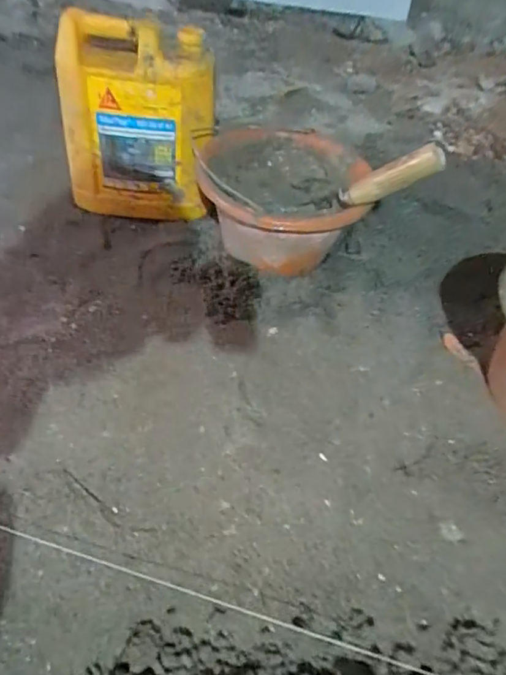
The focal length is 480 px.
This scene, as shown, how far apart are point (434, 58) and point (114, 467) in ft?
4.662

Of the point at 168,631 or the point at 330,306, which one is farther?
the point at 330,306

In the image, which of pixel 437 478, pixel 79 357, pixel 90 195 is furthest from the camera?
pixel 90 195

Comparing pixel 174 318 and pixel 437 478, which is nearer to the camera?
pixel 437 478

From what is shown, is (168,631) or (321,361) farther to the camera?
(321,361)

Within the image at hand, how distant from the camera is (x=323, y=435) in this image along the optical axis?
23.28 inches

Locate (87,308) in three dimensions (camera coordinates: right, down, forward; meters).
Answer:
(-0.240, -0.042, 0.691)

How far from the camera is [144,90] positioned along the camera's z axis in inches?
26.66

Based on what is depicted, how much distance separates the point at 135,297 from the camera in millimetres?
715

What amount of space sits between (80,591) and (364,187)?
54.7cm

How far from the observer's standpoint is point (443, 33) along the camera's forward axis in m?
1.459

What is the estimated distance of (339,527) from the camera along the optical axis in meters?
0.526

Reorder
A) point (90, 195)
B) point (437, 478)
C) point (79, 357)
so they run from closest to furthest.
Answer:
point (437, 478)
point (79, 357)
point (90, 195)

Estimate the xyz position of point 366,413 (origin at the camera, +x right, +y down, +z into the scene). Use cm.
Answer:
(14.7, 9.9, 61.6)

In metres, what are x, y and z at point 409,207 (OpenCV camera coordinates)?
(0.291, -0.241, 0.885)

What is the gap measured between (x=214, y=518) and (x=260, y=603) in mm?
96

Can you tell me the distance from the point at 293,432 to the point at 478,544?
0.234 m

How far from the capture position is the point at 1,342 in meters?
0.647

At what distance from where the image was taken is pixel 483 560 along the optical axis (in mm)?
506

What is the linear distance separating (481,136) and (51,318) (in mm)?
1017

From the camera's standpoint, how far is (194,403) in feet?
1.996

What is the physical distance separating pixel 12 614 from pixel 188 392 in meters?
0.292

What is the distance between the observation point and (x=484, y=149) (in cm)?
108.2
